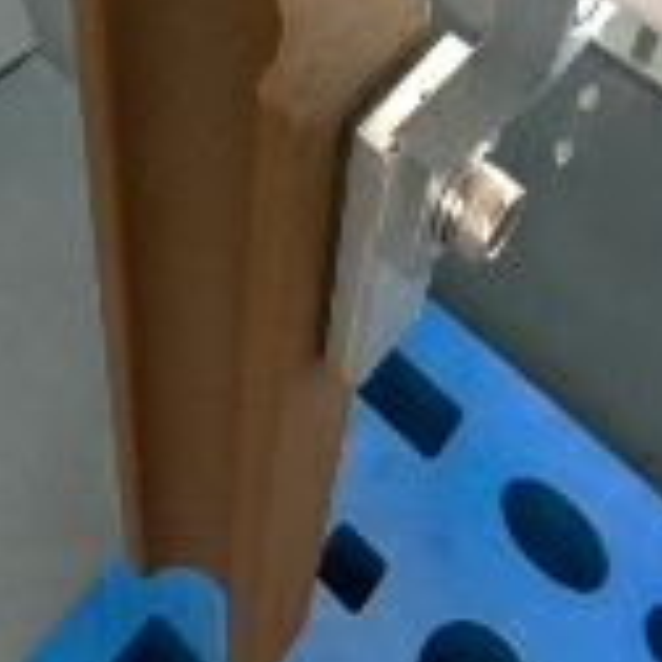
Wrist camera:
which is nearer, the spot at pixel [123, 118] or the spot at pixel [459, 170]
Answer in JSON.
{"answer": "spot at pixel [459, 170]"}

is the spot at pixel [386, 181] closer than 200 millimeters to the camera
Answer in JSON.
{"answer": true}

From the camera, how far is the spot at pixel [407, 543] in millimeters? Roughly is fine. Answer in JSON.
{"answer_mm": 326}

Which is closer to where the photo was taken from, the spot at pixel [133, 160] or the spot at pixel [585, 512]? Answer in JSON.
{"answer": "spot at pixel [133, 160]"}

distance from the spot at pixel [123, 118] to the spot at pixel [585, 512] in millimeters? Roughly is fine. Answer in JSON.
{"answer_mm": 268}

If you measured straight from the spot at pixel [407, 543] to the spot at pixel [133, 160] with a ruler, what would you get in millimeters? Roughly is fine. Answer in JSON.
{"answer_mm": 214}

